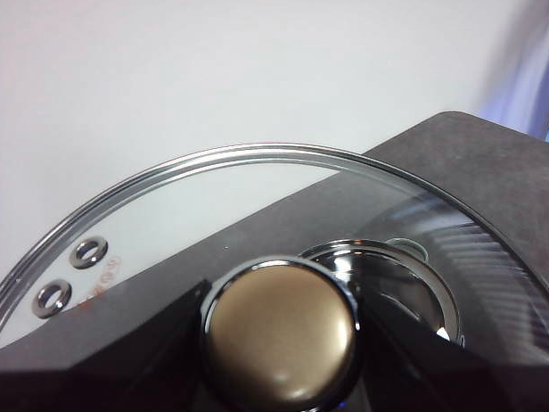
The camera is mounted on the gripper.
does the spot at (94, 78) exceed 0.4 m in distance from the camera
Yes.
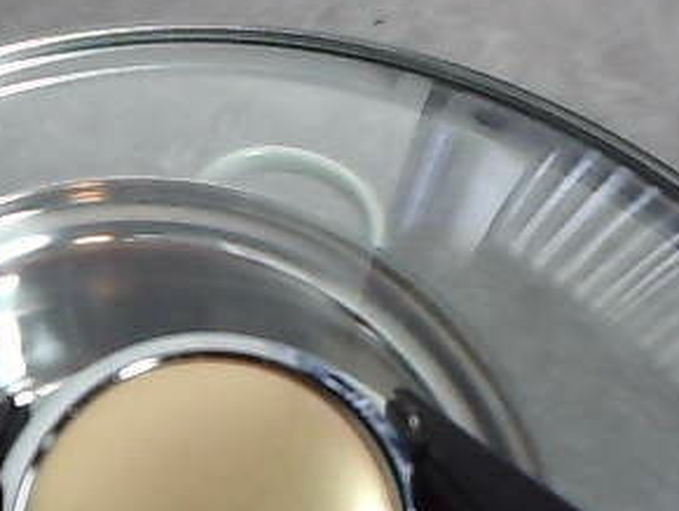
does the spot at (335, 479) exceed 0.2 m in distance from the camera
No.
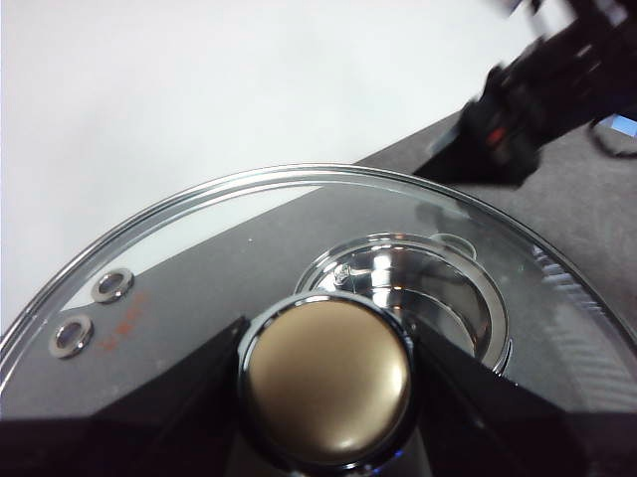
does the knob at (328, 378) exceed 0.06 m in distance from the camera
Yes.
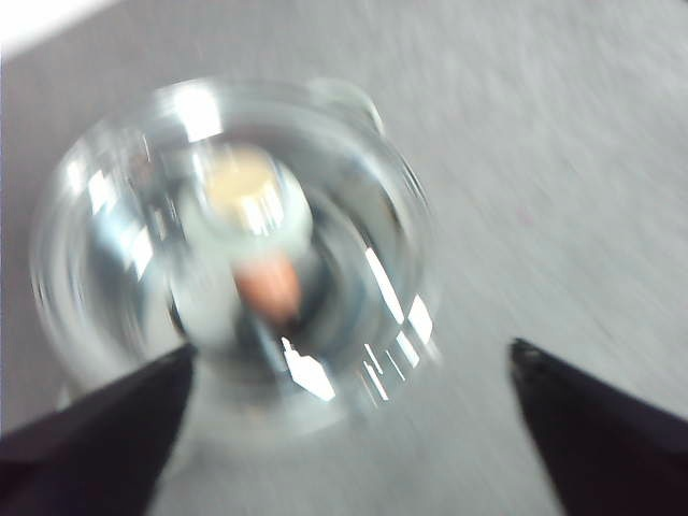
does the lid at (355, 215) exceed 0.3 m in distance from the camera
Yes.
